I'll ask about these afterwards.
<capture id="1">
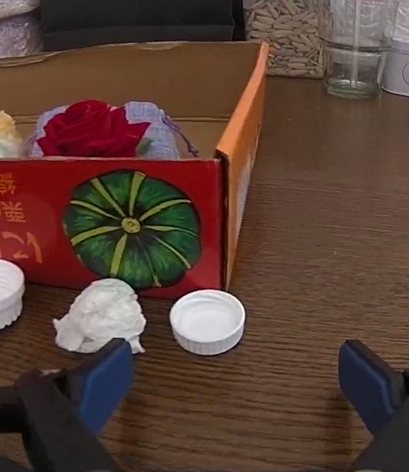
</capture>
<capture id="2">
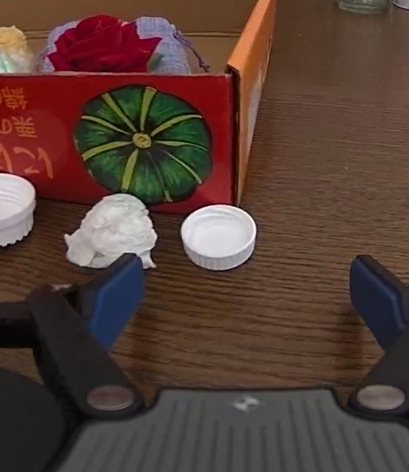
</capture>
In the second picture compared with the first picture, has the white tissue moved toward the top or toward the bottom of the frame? Toward the top.
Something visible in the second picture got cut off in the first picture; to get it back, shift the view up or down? Down.
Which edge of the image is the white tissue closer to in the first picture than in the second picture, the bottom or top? Bottom.
